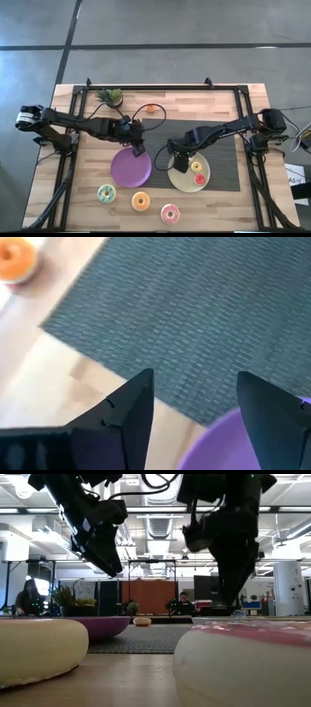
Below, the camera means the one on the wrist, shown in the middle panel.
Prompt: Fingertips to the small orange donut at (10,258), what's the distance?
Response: about 230 millimeters

